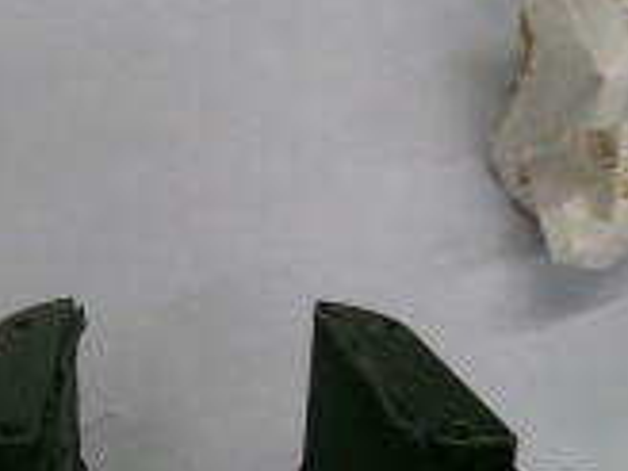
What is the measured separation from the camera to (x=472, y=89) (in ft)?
0.569

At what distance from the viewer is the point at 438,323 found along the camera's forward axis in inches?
5.87

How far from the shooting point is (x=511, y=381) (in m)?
0.148

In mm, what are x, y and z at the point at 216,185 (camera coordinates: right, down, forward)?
(-18, -9, 150)

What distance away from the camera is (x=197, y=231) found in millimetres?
145

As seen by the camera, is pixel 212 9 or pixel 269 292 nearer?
pixel 269 292

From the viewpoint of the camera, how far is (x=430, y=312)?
150 millimetres

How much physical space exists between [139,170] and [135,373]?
38mm

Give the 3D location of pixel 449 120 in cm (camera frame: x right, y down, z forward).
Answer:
(2.4, -2.1, 16.9)

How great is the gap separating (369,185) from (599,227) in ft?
0.123

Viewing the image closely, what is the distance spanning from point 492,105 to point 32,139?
8.7 centimetres

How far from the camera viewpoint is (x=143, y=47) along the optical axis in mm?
159

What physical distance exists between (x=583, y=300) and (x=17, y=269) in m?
0.099

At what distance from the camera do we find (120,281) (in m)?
0.137

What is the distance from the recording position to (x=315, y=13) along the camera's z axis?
172 mm

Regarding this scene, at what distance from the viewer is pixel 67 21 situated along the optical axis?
0.515ft

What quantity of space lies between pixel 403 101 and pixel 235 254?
0.047 meters

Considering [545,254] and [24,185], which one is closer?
[24,185]

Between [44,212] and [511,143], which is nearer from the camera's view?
[44,212]

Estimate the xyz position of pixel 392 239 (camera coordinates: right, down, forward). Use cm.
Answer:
(1.3, 0.1, 15.4)
